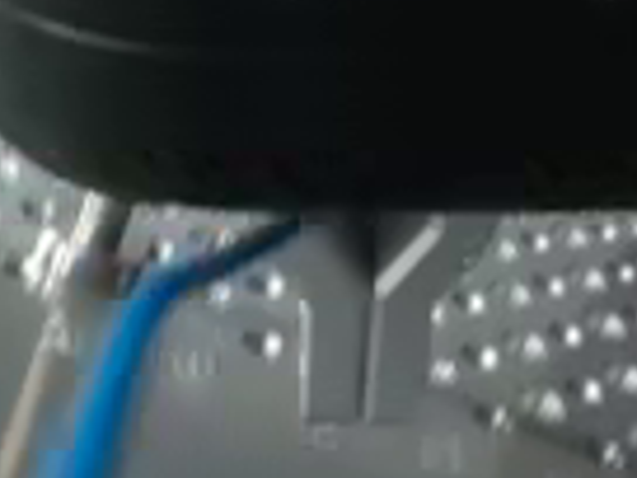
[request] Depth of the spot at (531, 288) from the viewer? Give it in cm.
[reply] Approximately 28.4 centimetres.
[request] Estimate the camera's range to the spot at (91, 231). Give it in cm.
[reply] Approximately 22.1 centimetres.
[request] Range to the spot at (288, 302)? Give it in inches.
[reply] Approximately 9.5 inches.
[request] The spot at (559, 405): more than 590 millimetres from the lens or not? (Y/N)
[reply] N.
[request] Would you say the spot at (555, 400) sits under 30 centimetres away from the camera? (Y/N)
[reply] Y.
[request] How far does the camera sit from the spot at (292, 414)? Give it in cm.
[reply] Approximately 20.9 centimetres.
